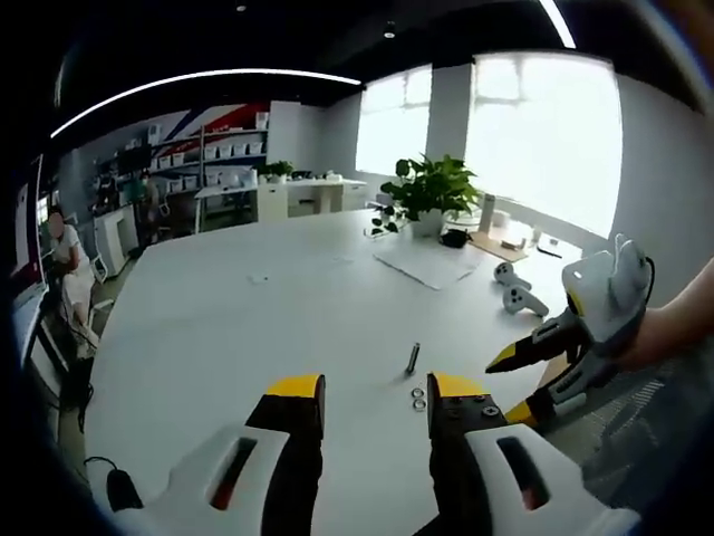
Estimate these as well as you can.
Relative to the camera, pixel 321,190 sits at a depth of 345.8 cm.
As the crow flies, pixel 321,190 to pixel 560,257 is 327.9 cm.
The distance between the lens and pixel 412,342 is 40.7 cm.
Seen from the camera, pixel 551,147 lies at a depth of 161.9 cm.
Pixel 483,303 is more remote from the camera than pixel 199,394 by 30.0 cm.
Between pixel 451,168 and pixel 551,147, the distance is 185.7 cm.
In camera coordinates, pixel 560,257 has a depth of 101.0 cm.
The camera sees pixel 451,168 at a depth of 86.4 cm.
